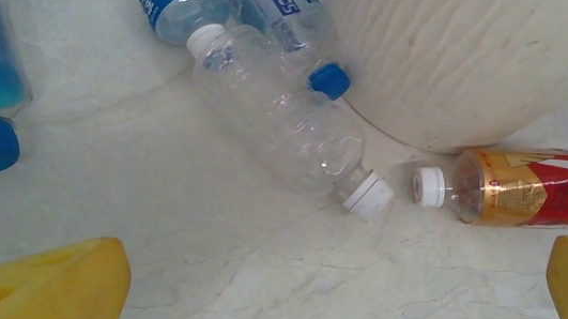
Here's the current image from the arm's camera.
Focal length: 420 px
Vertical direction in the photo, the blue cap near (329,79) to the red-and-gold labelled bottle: down.
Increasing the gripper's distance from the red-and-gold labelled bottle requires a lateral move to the left.
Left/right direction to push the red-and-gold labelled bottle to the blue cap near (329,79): left.
